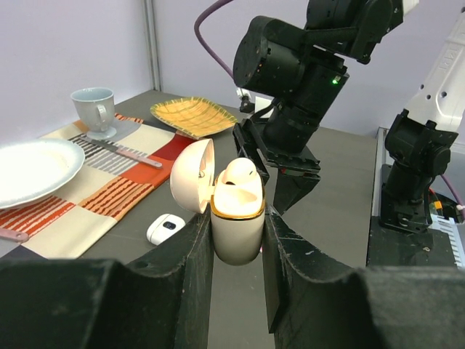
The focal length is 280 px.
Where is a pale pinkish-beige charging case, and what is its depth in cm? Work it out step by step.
Location: (237, 203)
Edge pixels: (187, 146), (261, 243)
Size in pixels = √((261 − 187)² + (243 − 146)²) = 122 px
True size ≈ 5.1 cm
Depth = focal length × true size / size in pixels = 280 × 5.1 / 122 = 11.7 cm
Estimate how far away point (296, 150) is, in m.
0.342
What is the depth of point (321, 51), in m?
0.282
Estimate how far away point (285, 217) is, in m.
0.460
